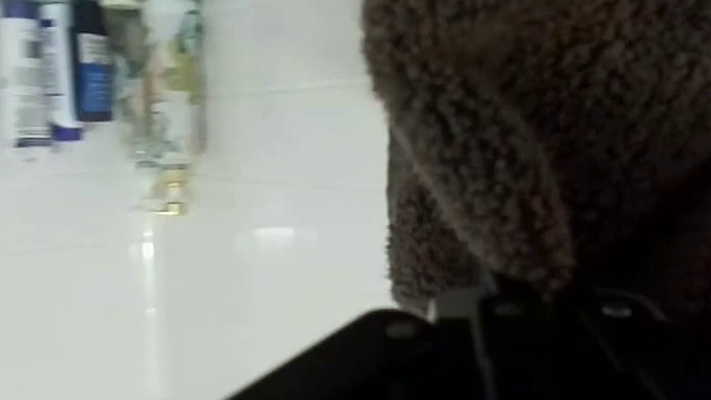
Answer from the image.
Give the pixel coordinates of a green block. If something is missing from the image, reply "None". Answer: None
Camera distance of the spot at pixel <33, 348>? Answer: From the lens, the spot at pixel <33, 348> is about 45.2 inches away.
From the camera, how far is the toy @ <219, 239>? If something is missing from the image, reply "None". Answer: None
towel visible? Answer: Yep.
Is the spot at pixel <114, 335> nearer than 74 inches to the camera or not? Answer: Yep.
